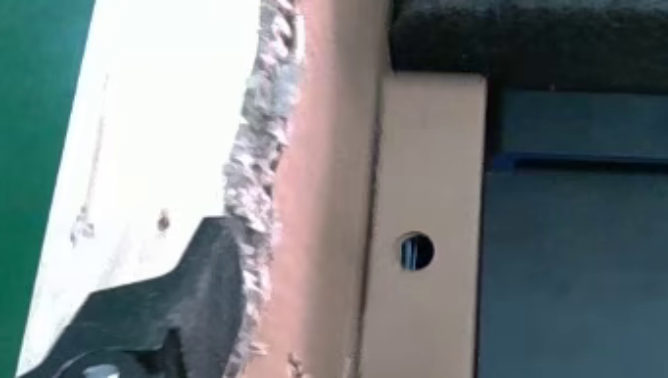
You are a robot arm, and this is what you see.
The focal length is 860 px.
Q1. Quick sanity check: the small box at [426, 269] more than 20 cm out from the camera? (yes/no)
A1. Yes

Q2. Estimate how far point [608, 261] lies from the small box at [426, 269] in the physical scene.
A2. Best guess: 10.8 cm.

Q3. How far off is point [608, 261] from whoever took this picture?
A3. 45.1 cm, roughly.

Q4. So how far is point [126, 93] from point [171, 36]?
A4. They're about 10.1 cm apart.

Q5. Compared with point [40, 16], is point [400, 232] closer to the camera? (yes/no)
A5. Yes

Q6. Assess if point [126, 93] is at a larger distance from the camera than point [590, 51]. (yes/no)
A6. Yes

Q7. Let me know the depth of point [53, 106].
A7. It's about 129.8 cm away.

